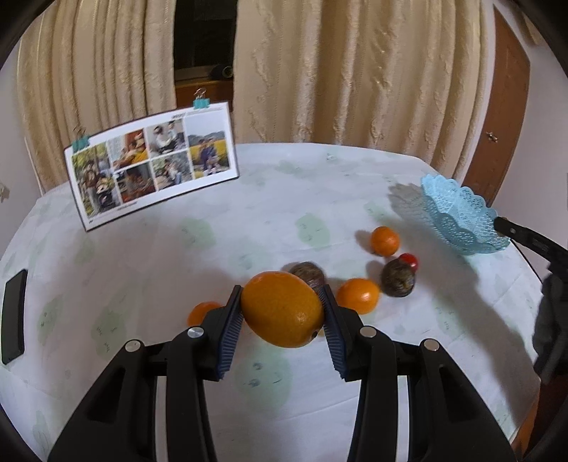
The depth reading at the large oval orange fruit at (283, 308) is nine centimetres.
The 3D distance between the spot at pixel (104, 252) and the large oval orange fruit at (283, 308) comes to twenty-eight centimetres.
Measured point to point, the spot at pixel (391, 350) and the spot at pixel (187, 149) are thirty-six centimetres apart.
